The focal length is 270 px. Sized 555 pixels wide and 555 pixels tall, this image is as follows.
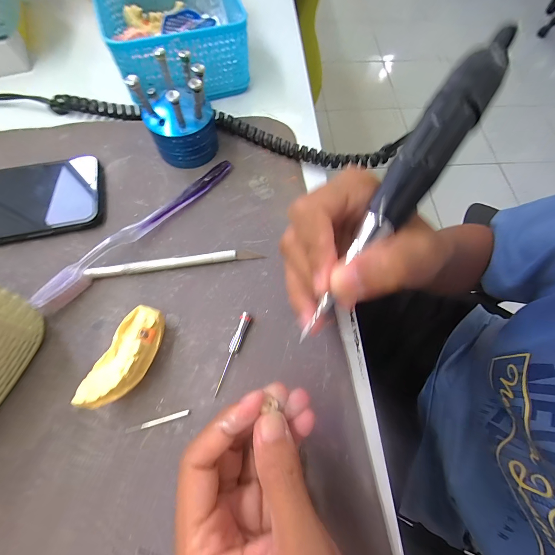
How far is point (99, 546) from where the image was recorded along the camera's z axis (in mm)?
151

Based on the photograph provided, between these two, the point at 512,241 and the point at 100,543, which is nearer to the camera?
the point at 100,543

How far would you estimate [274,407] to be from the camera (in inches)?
5.45

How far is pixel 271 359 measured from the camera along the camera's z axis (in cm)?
19.6

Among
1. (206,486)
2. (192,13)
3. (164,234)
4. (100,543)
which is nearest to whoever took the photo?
(206,486)

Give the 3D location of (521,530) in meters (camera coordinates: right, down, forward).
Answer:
(0.216, 0.224, 0.239)

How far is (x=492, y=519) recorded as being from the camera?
260 millimetres

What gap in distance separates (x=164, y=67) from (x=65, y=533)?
328 mm

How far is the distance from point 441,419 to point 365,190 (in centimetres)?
37.2

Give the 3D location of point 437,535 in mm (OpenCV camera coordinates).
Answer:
(223, 361, 377)

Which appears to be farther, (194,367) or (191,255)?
(191,255)

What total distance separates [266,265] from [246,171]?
4.03 inches

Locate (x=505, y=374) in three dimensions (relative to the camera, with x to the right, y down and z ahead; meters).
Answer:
(0.219, 0.093, 0.260)

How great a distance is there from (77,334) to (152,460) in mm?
103

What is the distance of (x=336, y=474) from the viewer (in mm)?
170

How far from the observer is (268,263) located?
8.73 inches

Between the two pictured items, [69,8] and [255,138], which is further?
[69,8]

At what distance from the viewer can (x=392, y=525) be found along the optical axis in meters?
0.164

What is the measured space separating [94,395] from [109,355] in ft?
0.088

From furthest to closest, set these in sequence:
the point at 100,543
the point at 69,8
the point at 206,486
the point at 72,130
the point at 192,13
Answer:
1. the point at 69,8
2. the point at 192,13
3. the point at 72,130
4. the point at 100,543
5. the point at 206,486

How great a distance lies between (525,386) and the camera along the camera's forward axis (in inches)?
9.14

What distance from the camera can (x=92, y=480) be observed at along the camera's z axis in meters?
0.164

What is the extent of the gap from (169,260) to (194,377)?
0.091 m
